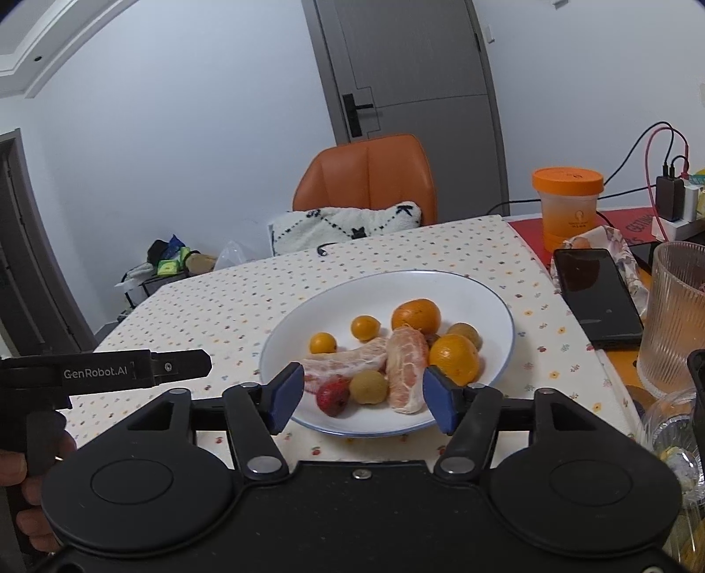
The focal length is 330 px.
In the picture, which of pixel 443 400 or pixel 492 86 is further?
pixel 492 86

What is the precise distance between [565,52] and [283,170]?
148.6 cm

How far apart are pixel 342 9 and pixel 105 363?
6.183ft

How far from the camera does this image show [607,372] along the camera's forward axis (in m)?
0.20

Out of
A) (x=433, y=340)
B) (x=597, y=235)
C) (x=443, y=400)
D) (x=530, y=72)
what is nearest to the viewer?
(x=443, y=400)

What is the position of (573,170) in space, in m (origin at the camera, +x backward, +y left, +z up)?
(-0.358, -0.286, 0.164)

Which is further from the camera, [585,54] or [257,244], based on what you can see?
[257,244]

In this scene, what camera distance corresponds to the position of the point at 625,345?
212 mm

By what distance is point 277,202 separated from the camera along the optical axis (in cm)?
178.0

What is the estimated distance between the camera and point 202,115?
1531 mm

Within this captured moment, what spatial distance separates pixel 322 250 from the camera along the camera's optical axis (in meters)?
0.57

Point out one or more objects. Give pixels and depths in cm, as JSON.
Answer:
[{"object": "peeled pomelo segment", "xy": [408, 366], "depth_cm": 22.7}, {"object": "red fruit", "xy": [333, 398], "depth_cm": 22.8}]

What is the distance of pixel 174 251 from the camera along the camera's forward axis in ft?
5.98

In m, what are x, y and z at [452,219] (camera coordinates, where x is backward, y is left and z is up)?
(-1.786, -0.511, 0.409)

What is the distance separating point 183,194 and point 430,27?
1718mm

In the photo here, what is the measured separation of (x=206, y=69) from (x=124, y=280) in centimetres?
145.1

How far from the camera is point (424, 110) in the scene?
1.51m

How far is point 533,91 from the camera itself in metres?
1.03
